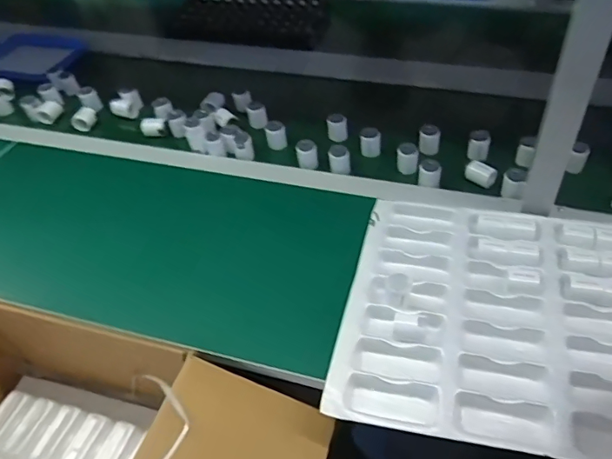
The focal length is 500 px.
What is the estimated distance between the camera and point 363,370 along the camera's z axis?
0.52 metres

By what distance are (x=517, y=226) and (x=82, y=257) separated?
74.9 cm

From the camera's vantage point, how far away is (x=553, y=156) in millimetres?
712

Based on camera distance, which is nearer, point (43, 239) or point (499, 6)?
point (43, 239)

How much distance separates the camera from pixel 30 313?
624 mm

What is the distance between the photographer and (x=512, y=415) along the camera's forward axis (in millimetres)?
479

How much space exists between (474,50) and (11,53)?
112.6 centimetres

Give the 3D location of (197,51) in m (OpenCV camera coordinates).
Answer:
(-0.237, -0.393, 1.132)

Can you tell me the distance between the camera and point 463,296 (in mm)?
578

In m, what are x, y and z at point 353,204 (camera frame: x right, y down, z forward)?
(0.073, -0.038, 0.762)

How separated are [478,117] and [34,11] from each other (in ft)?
5.09

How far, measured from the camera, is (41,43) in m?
1.17

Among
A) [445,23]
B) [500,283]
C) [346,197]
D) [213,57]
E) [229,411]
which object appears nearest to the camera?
[229,411]

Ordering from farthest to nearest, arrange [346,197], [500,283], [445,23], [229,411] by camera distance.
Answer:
[445,23]
[346,197]
[500,283]
[229,411]

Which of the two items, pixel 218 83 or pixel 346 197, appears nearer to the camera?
pixel 346 197

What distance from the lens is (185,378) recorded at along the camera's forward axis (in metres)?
0.54

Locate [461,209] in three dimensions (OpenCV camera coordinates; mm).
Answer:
(211, -27, 671)

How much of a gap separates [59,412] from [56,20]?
1531 millimetres

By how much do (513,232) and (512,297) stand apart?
0.10m

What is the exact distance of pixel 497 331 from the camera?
1.772ft

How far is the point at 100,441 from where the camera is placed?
69.2cm

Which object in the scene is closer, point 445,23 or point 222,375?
point 222,375

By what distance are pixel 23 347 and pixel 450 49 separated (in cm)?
120.3
